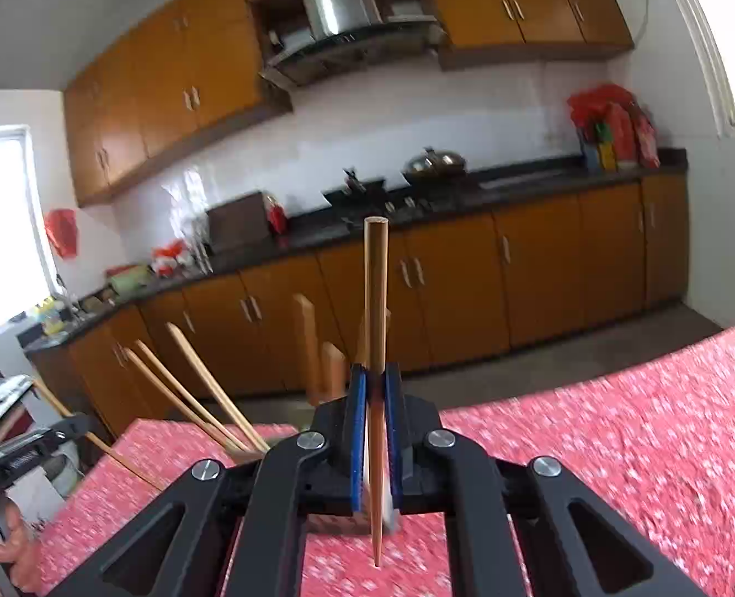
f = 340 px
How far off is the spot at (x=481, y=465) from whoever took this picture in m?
0.06 metres
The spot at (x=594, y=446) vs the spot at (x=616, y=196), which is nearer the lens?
The spot at (x=594, y=446)
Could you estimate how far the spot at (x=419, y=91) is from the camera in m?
1.64 metres
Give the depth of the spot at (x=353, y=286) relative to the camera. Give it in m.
1.48 metres
